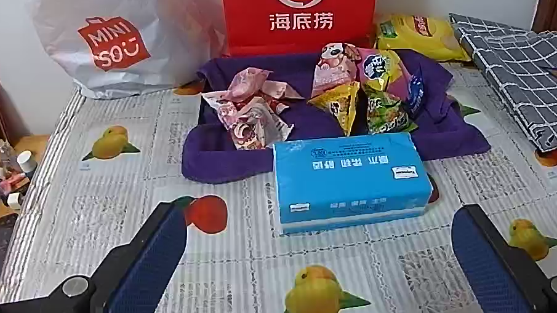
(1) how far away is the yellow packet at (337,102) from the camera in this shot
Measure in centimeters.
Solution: 48.2 centimeters
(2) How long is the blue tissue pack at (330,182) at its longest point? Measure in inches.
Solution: 6.0 inches
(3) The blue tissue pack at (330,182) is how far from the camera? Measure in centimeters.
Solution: 36.2 centimeters
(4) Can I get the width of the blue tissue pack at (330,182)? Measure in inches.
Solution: 3.7 inches
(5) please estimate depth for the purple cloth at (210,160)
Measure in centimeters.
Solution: 41.6 centimeters
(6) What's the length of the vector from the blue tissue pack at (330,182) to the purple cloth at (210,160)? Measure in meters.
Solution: 0.145 meters
